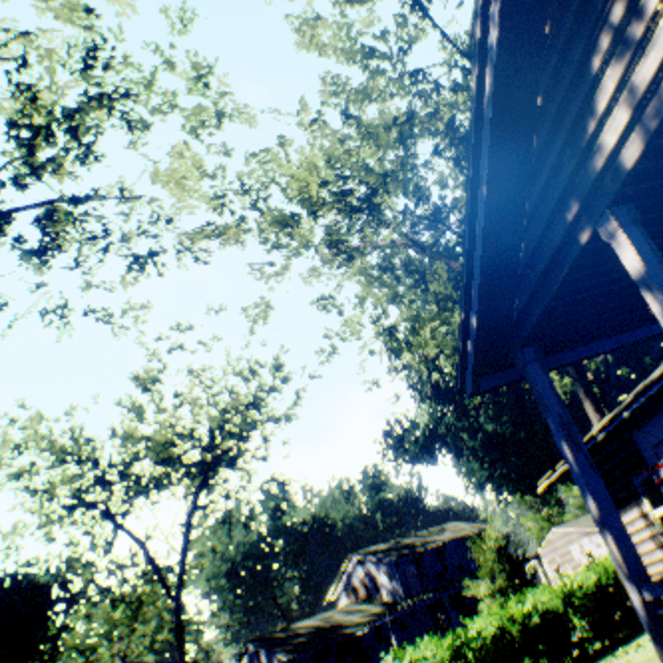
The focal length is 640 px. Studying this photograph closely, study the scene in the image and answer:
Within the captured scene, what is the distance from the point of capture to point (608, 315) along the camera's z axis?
264 inches

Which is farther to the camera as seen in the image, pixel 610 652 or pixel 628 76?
pixel 610 652

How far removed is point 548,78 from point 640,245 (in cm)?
158

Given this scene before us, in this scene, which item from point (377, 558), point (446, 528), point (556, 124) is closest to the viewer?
point (556, 124)

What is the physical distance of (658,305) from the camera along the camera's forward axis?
4.29 m

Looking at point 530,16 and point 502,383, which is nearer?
point 530,16

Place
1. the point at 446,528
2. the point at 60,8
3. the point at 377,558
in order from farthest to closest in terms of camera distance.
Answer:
the point at 446,528 → the point at 377,558 → the point at 60,8

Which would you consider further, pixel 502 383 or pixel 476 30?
pixel 502 383

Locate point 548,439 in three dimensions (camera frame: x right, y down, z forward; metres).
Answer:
(16.78, 8.05, 48.62)

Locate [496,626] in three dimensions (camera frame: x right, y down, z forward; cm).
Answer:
(525, 889, 2072)

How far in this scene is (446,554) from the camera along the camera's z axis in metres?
56.0

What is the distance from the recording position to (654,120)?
375cm

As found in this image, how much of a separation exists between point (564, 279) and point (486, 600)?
23380 mm

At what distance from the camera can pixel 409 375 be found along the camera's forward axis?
168 feet

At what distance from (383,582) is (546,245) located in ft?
175

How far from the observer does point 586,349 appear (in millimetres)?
7380

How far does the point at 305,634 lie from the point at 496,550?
1108 inches

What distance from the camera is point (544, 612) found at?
21.4 meters

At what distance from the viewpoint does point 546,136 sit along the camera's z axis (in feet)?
16.6

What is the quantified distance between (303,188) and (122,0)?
8640mm

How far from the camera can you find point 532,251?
587 centimetres

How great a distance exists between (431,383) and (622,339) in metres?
43.6

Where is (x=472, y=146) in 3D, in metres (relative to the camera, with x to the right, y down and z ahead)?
(1.21, -1.58, 5.16)
